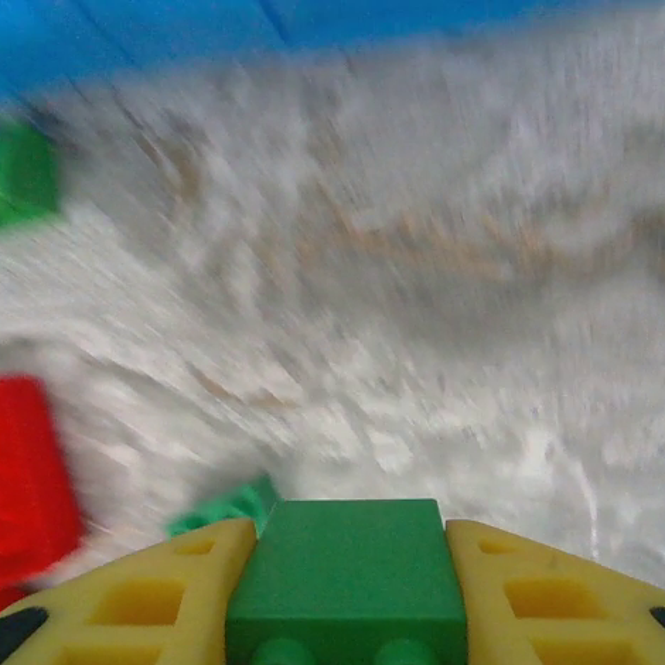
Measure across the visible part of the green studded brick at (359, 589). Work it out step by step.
Physical size ≈ 3.0 cm
Edges: (236, 589), (459, 589)
Apparent size = 459 - 236 = 223 px
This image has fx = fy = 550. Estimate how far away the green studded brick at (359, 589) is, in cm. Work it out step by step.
Distance = focal length * physical size / apparent size = 550 * 3.0 / 223 = 7.4 cm
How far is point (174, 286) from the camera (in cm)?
18.9
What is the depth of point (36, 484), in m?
0.175
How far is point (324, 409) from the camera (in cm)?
18.3
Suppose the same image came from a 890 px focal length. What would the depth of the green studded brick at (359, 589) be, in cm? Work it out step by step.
Distance = focal length * physical size / apparent size = 890 * 3.0 / 223 = 12.0 cm
